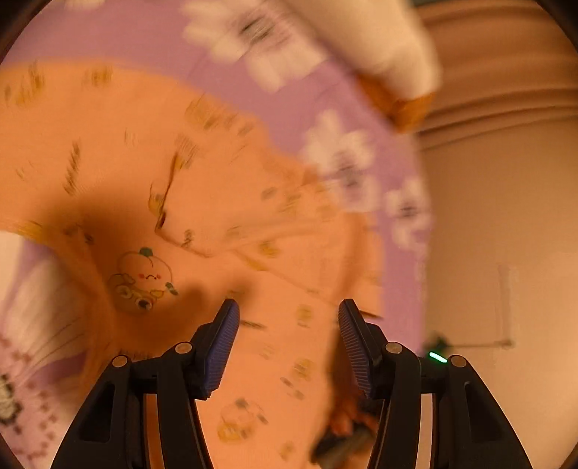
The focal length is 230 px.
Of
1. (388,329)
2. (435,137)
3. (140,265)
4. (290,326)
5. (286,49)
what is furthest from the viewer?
(435,137)

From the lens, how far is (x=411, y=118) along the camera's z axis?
42.1cm

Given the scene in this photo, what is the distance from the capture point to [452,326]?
847 millimetres

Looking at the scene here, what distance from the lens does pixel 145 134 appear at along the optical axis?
0.465 ft

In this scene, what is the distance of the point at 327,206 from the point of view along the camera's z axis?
0.301 m

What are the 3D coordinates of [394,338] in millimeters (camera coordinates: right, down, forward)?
(237, 230, 440)

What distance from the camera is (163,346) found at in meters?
0.127

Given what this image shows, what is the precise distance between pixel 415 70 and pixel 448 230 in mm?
1033

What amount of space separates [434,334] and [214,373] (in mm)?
1196

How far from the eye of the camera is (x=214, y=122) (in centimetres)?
19.5

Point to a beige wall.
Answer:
(508, 221)

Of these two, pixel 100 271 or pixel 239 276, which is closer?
pixel 100 271

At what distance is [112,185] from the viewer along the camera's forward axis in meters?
0.120

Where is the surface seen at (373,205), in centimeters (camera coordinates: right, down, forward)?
(17.2, -6.2, 44.9)

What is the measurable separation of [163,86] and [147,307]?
0.188 meters

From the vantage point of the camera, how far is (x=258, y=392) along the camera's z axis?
170 millimetres

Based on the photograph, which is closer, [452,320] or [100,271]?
[100,271]

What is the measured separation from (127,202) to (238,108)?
0.162 metres
